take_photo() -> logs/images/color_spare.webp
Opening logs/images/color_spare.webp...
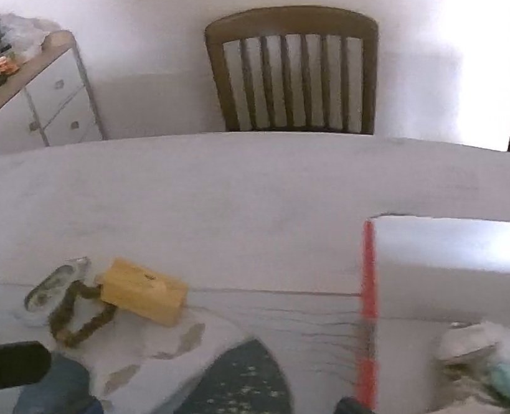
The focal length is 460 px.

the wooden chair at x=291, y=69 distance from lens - 1.257 m
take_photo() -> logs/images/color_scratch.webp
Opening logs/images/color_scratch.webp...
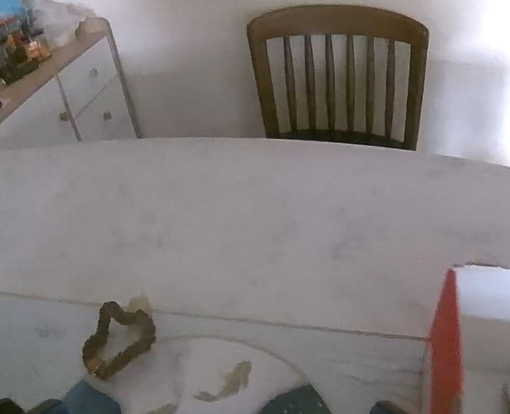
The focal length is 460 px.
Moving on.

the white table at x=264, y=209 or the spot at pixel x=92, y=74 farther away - The spot at pixel x=92, y=74
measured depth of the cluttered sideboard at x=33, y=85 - 0.940 m
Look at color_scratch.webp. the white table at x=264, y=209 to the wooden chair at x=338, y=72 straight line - 0.812 m
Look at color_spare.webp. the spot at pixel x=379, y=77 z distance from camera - 1.253 m
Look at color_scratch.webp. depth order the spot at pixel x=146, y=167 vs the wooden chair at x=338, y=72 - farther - The wooden chair at x=338, y=72
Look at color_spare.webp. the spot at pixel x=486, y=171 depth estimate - 0.544 m
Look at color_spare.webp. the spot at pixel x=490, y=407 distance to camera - 0.261 m
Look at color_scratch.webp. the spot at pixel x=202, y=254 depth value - 0.462 m
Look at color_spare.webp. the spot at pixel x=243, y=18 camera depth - 1.154 m
